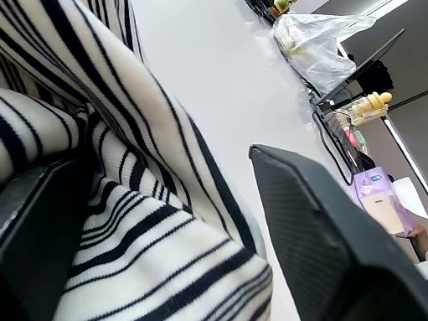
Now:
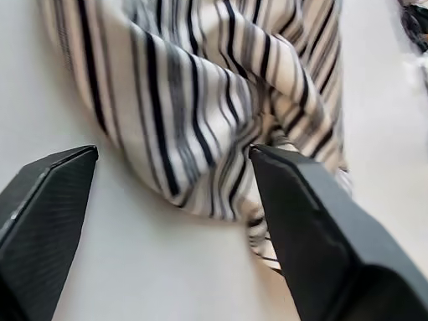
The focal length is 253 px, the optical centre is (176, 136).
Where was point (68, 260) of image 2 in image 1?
on the gripper
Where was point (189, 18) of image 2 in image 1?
out of view
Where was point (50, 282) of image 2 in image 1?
on the gripper
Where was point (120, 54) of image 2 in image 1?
out of view
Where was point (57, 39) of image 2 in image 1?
out of view
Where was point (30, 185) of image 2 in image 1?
on the gripper
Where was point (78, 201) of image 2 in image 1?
on the gripper
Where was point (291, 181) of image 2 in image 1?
on the gripper
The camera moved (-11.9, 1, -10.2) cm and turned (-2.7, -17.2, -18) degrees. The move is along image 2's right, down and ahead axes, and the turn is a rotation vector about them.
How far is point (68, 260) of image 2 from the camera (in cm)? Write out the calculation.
Match in image 1: it moves with the camera, so can't triangulate
Depth by eye ≈ 7.7 cm
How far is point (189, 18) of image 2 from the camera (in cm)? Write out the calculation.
Match in image 1: out of view, so can't triangulate
Depth by eye ≈ 12.6 cm
